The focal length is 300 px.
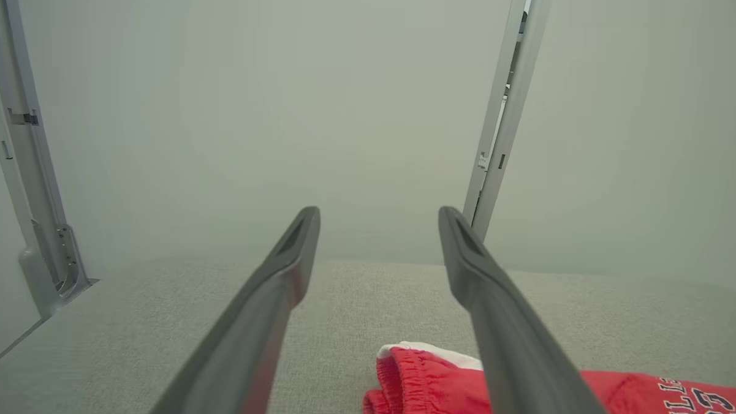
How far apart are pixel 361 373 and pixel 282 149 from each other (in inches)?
19.99

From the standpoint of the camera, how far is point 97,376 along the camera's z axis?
244mm

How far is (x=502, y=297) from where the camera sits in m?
0.071

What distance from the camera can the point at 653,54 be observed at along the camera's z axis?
0.603 metres

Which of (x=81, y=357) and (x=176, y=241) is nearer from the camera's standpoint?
(x=81, y=357)

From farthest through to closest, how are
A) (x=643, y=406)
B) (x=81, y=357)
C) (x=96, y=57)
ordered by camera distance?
(x=96, y=57), (x=81, y=357), (x=643, y=406)

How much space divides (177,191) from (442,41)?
66.6 cm

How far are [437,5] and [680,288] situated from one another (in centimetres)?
66.3

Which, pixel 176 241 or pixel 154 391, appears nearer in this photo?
pixel 154 391

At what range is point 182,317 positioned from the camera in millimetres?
312

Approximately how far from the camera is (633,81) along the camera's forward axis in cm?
62.3

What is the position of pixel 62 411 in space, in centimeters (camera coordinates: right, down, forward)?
(-23.5, 15.8, 21.4)

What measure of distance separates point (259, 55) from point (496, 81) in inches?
19.24

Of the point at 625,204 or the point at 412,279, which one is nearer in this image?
the point at 412,279

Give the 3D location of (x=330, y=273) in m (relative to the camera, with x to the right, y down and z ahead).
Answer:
(-0.053, 0.092, 0.415)

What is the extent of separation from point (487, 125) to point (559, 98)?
16.2 cm

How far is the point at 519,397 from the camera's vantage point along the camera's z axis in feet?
0.183

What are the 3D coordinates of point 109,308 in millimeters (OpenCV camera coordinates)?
(-285, 113, 318)

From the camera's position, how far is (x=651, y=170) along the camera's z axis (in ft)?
2.303

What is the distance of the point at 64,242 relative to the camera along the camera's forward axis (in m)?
0.705

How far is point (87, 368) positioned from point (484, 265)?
0.348 meters

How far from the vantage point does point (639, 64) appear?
2.002 ft

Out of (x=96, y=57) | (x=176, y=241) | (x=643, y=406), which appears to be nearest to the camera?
(x=643, y=406)
